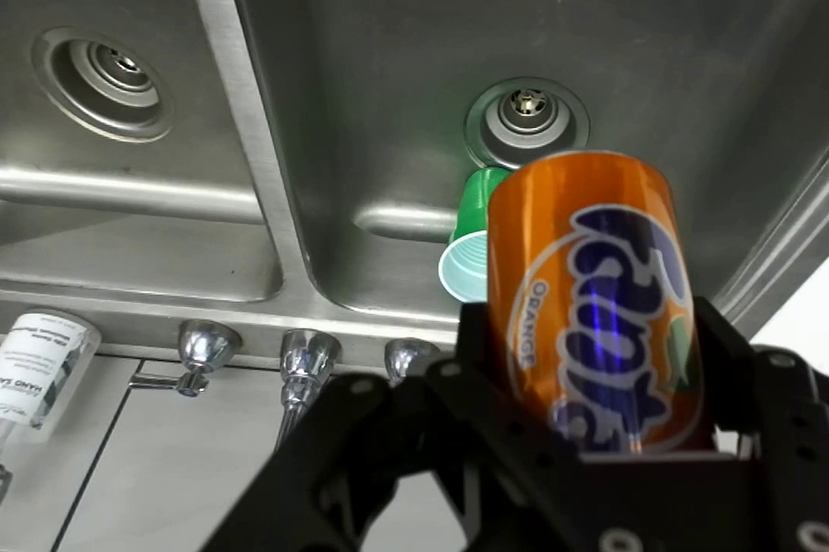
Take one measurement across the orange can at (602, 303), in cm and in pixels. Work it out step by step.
Actual span ~ 5.1 cm
Endpoints: (490, 317), (691, 293)
Span in pixels = sqrt((691 - 490)**2 + (317 - 293)**2) = 202 px
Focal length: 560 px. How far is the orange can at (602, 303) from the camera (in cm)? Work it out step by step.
Depth = focal length * actual span / span in pixels = 560 * 5.1 / 202 = 14.1 cm
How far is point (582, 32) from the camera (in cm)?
43.1
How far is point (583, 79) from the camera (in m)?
0.465
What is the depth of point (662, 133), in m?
0.494
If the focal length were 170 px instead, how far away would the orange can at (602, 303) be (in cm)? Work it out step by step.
Depth = focal length * actual span / span in pixels = 170 * 5.1 / 202 = 4.3 cm
